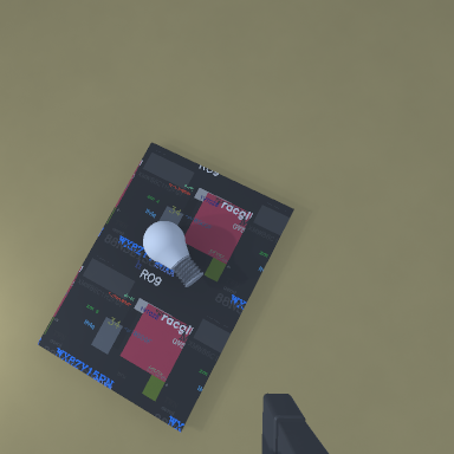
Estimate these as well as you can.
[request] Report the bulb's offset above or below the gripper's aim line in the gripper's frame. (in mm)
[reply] 31 mm up
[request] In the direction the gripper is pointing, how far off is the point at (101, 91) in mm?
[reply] 279 mm
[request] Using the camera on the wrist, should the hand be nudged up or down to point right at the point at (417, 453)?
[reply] down
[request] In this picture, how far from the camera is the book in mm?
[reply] 350 mm
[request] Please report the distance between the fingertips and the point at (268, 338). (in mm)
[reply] 230 mm
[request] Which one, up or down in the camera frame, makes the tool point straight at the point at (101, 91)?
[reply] up
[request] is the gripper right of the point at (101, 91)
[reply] yes
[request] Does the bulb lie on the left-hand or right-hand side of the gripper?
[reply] right
